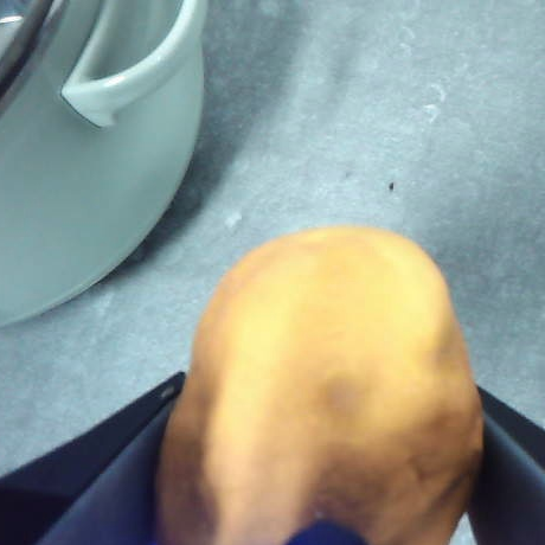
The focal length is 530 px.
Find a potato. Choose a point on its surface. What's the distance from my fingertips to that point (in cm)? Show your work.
Where the fingertips would meet: pixel (316, 385), depth ≈ 13.4 cm
Potato: pixel (326, 404), depth ≈ 8.0 cm
Forward = object depth - fingertip depth = 8.0 - 13.4 = -5.4 cm
Right of the fingertips ≈ 0.1 cm
Down from the fingertips ≈ -0.8 cm
Straight-line distance = √(forward² + right² + down²) = √((-5.4)² + 0.1² + (-0.8)²) = 5.5 cm
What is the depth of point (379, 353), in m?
0.084
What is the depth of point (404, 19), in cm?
30.3
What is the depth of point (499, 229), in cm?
27.4
